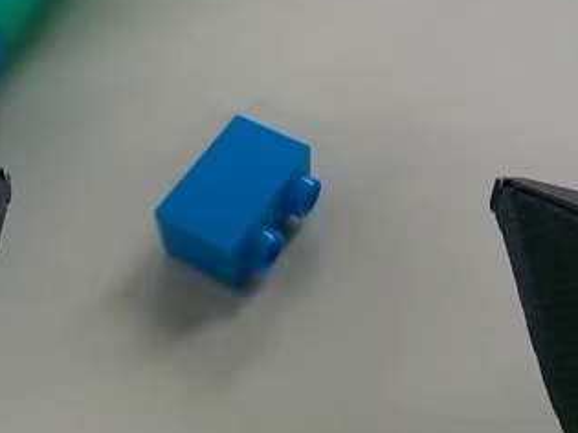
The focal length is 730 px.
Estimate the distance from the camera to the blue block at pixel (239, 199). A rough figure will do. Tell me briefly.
Estimated at 15 centimeters.

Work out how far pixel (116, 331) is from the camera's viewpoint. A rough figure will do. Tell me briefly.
About 15 centimeters.

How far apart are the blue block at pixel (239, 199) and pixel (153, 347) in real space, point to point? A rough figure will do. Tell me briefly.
Close to 3 centimeters.

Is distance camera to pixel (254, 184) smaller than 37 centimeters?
yes

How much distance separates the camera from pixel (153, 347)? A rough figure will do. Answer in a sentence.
The depth is 14 centimeters.

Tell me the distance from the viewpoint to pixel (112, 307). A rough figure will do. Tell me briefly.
Approximately 15 centimeters.

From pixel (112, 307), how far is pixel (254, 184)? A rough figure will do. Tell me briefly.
Just about 4 centimeters.

